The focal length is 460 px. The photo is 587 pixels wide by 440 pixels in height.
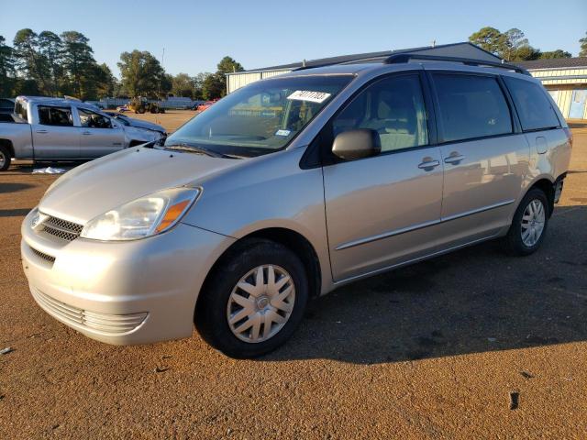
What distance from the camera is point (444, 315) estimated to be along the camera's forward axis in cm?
351

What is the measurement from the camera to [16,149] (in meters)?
10.7

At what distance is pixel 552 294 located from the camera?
3912mm

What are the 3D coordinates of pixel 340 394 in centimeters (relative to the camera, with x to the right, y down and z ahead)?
(26, 97, 255)

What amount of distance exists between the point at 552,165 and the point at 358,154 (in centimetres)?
298

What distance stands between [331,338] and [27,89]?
8707cm

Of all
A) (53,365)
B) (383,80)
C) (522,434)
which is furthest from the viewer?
(383,80)

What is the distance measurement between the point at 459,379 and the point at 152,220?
1.98 metres

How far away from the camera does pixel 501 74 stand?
15.0 ft

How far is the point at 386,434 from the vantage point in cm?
224

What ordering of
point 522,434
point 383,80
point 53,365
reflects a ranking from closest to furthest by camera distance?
point 522,434 < point 53,365 < point 383,80

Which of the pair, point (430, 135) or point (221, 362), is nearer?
point (221, 362)

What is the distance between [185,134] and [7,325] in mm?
1921

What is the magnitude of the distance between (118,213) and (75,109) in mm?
10309

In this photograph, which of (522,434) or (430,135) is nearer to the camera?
(522,434)

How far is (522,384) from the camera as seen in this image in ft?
8.71

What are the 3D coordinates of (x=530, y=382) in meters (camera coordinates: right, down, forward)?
(1.38, 0.95, 2.68)

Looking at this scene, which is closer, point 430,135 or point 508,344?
point 508,344

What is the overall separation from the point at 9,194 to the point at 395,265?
23.7ft

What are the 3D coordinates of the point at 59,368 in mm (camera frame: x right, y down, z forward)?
(-1410, 891, 2764)

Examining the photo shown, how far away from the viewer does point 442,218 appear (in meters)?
3.78

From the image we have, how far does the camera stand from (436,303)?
3.72 metres

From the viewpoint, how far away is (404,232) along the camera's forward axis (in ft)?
11.6
